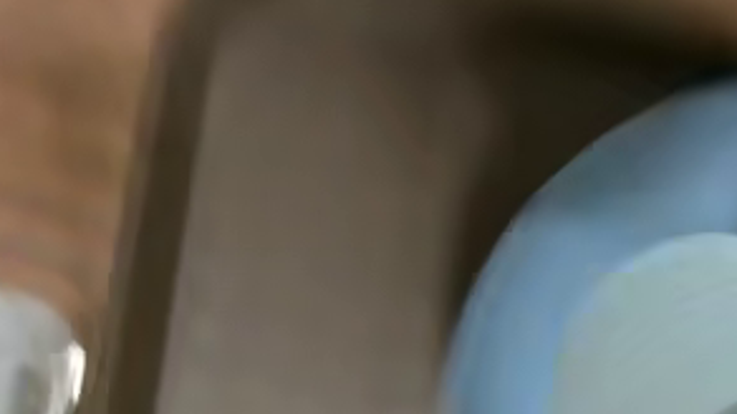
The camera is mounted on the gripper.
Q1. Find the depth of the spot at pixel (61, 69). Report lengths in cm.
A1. From the viewpoint of this photo, the spot at pixel (61, 69) is 25.7 cm away.

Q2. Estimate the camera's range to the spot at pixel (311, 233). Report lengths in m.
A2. The estimated depth of the spot at pixel (311, 233) from the camera is 0.254 m.

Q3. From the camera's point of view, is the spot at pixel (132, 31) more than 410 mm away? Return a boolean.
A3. False

